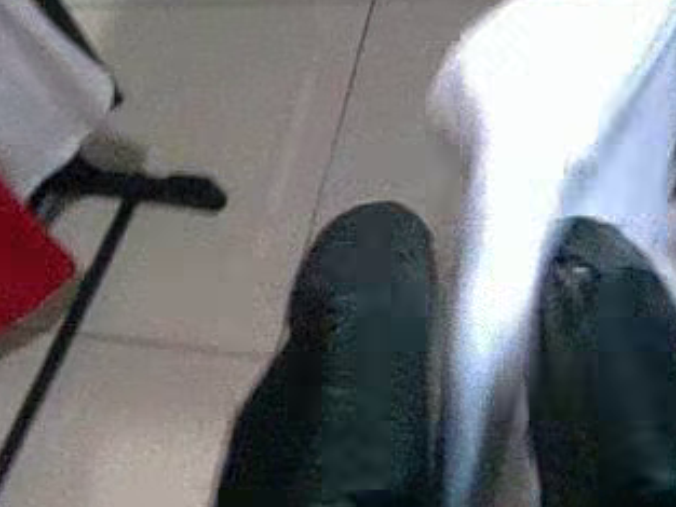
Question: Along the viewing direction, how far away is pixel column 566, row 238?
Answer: 8.6 centimetres

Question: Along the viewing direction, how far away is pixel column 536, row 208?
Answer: 9.1 centimetres

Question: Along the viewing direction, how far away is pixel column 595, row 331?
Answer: 7.2 centimetres

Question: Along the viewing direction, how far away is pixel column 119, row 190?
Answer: 112.5 centimetres

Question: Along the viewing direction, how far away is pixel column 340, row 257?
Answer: 7.7 centimetres

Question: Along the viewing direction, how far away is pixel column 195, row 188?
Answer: 109.1 centimetres

